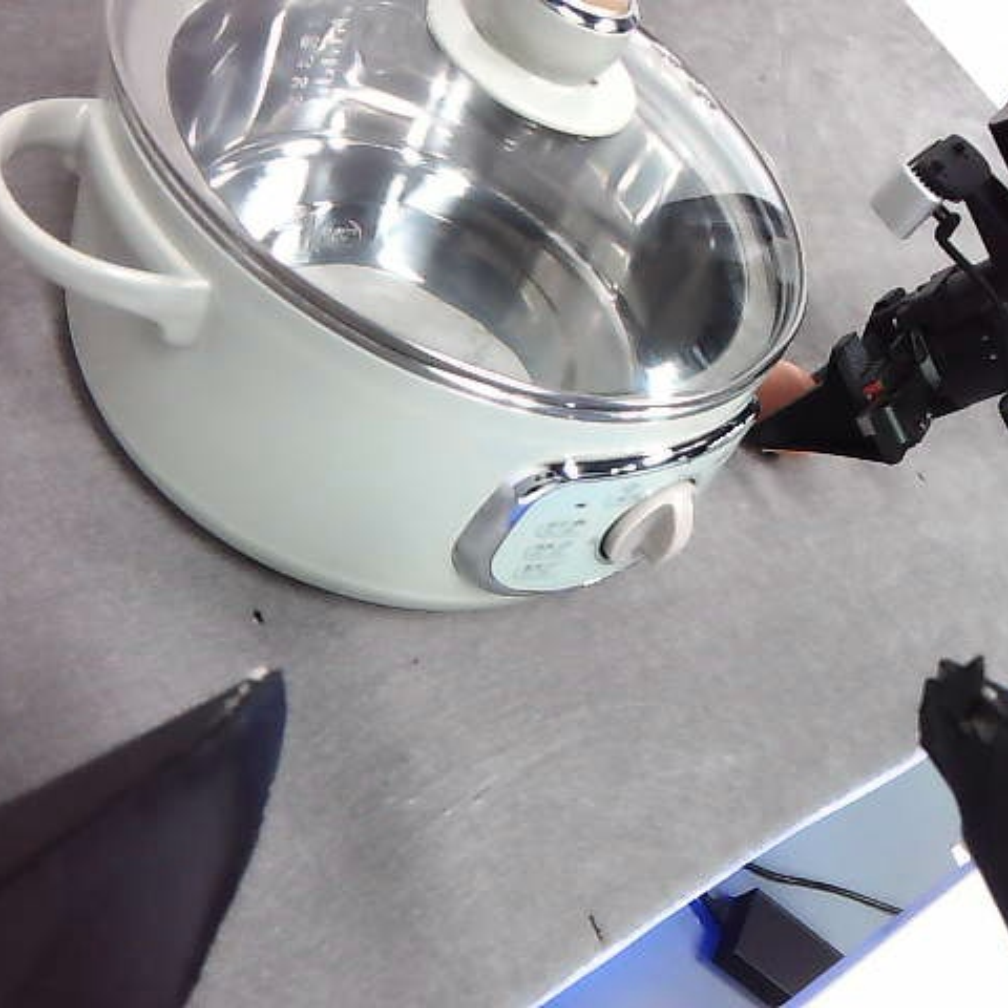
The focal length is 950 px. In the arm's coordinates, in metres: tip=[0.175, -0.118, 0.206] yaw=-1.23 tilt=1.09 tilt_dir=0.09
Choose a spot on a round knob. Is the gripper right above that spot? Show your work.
Round knob: at (652, 534)
Where the gripper would land: (308, 1002)
Gap right in the picture ≈ 0.073 m
Gap up in the picture ≈ 0.133 m
Picture right, in the arm's axes = (cos(yaw), sin(yaw)) = (cos(-1.23), sin(-1.23)) = (0.334, -0.942)
Picture up, in the arm's axes = (-sin(yaw), cos(yaw)) = (0.942, 0.334)
Move = gap right × picture right + gap up × picture up = 0.073 × (0.334, -0.942) + 0.133 × (0.942, 0.334) = (0.150, -0.024) m
Target = tip + move = (0.175, -0.118) + (0.150, -0.024) = (0.325, -0.142) m
Length of the move = √(0.150² + (-0.024)²) = 0.152 m
Lined up (within 0.02 m)? 0.152 ≥ 0.02, so no
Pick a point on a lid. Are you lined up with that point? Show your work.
Lid: at (555, 267)
Where the gripper would land: (308, 1002)
Gap right in the picture ≈ 0.041 m
Gap up in the picture ≈ 0.287 m
Picture right, in the arm's axes = (cos(yaw), sin(yaw)) = (cos(-1.23), sin(-1.23)) = (0.334, -0.942)
Picture up, in the arm's axes = (-sin(yaw), cos(yaw)) = (0.942, 0.334)
Move = gap right × picture right + gap up × picture up = 0.041 × (0.334, -0.942) + 0.287 × (0.942, 0.334) = (0.284, 0.057) m
Target = tip + move = (0.175, -0.118) + (0.284, 0.057) = (0.459, -0.061) m
Length of the move = √(0.284² + 0.057²) = 0.290 m
Lined up (within 0.02 m)? 0.290 ≥ 0.02, so no
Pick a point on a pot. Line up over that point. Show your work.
Pot: at (433, 282)
Where the gripper would land: (308, 1002)
Gap right in the picture ≈ -0.006 m (as if seen from straight overhead; perspective puts the point's pixel right of the landing spot)
Gap up in the picture ≈ 0.290 m
Picture right, in the arm's axes = (cos(yaw), sin(yaw)) = (cos(-1.23), sin(-1.23)) = (0.334, -0.942)
Picture up, in the arm's axes = (-sin(yaw), cos(yaw)) = (0.942, 0.334)
Move = gap right × picture right + gap up × picture up = -0.006 × (0.334, -0.942) + 0.290 × (0.942, 0.334) = (0.271, 0.103) m
Target = tip + move = (0.175, -0.118) + (0.271, 0.103) = (0.446, -0.015) m
Length of the move = √(0.271² + 0.103²) = 0.290 m
Already lined up (within 0.02 m)? 0.290 ≥ 0.02, so no
